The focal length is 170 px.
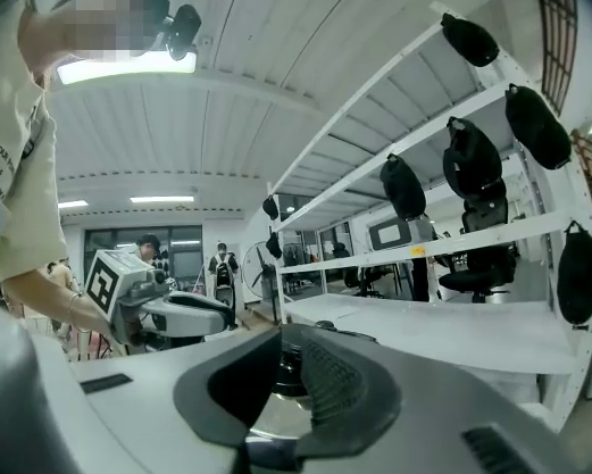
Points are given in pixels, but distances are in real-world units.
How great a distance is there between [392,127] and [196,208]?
4.826 meters

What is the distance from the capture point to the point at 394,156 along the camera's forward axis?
61.3 cm

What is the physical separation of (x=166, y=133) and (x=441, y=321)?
3246 mm

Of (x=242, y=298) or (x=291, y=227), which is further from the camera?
(x=242, y=298)

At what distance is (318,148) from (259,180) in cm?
249.9

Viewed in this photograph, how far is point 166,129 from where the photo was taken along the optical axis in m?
1.698

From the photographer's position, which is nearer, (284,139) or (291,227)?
(291,227)

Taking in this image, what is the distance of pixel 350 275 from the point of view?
2.672 meters

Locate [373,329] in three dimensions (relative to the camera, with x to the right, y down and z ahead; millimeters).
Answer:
(422, 495, 814)

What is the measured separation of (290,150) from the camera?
2686 millimetres

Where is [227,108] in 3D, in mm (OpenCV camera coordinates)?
(-789, -1519, 1692)

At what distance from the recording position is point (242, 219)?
5.049 meters

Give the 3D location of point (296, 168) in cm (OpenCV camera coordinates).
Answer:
(0.1, -58.8, 143.3)

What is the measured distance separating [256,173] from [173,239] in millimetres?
3115

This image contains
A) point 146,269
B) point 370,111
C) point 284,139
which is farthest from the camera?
point 284,139

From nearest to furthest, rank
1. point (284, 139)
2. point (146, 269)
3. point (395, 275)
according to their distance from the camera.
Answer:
1. point (146, 269)
2. point (284, 139)
3. point (395, 275)

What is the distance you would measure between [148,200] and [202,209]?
1.976 meters

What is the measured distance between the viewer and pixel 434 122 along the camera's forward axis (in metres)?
0.467

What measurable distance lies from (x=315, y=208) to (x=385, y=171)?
67.4 centimetres

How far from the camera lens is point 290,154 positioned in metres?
2.760

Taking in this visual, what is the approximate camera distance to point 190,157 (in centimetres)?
237.1

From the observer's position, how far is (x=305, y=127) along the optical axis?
7.298 ft

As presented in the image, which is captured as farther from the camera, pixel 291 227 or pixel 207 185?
pixel 207 185
